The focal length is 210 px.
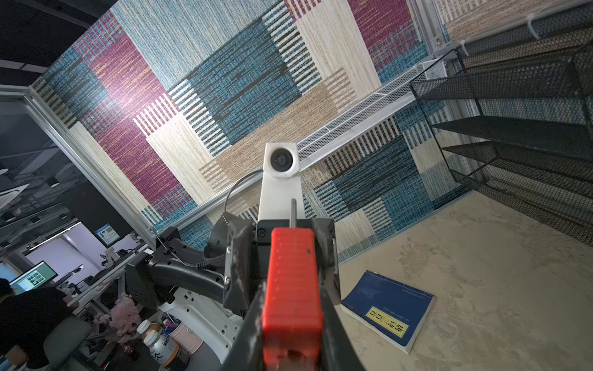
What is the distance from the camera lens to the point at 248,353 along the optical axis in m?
0.062

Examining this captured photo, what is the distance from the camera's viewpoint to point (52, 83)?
1.889 ft

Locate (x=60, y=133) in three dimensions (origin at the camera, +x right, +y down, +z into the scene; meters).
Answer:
(-0.692, -0.143, 0.600)

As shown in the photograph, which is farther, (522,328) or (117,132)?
(117,132)

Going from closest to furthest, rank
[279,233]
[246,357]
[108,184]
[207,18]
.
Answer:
[246,357] < [279,233] < [207,18] < [108,184]

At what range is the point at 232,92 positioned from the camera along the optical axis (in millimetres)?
603

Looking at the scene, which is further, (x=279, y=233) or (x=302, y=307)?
(x=279, y=233)

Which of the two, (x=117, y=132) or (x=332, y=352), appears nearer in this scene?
(x=332, y=352)

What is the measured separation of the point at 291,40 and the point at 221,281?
0.572 metres

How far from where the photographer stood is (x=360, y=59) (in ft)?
1.946

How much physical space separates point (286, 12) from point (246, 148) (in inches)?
14.08

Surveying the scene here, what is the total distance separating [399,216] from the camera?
747 mm

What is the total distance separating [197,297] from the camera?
17.05 inches

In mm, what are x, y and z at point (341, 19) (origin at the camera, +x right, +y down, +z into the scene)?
(119, -412, 562)

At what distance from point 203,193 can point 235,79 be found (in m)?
0.345

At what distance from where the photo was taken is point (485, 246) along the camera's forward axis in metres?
0.506

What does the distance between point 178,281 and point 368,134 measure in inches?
23.66

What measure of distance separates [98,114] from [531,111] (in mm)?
1076

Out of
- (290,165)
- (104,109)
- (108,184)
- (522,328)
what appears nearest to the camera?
(290,165)

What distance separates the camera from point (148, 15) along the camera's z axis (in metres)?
0.536

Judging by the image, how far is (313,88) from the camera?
61.0 cm

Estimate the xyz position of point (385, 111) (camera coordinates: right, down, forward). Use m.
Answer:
(0.237, -0.186, 0.569)

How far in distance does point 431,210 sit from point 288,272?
0.808m
